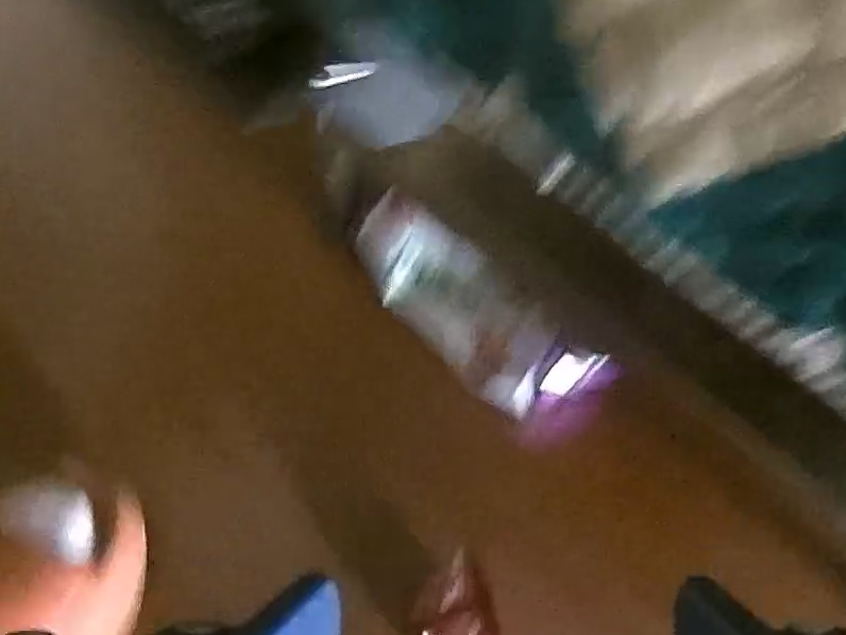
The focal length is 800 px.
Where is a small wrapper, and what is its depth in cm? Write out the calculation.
Location: (454, 620)
Edges: (412, 630), (492, 604)
Size in the image = √((492 − 412)² + (630 − 604)²) = 84 px
Actual size ≈ 4.6 cm
Depth = focal length × actual size ÷ size in the image = 800 × 4.6 ÷ 84 = 43.8 cm
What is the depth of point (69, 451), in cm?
43.7
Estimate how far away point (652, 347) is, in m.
0.376
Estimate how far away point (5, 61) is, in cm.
58.6
